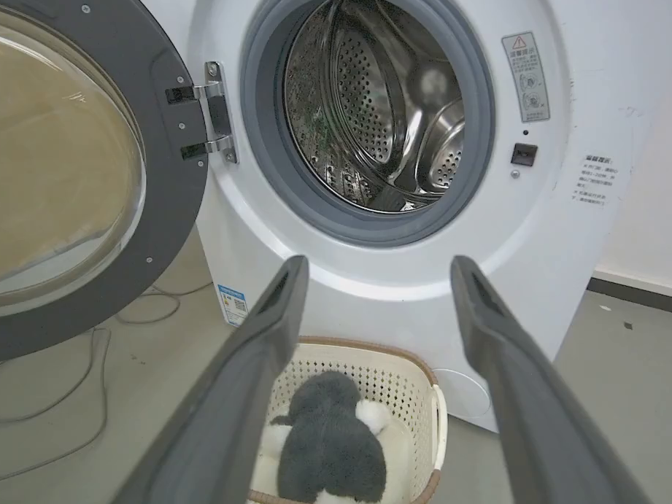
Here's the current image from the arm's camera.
front-most of the spot at (298, 373), the spot at (31, 149)	the spot at (31, 149)
the spot at (118, 453) distance from viewpoint	617 mm
the spot at (357, 22) to the spot at (310, 163) depth separation	118 mm
farthest of the spot at (60, 169) and the spot at (85, 440)	the spot at (85, 440)
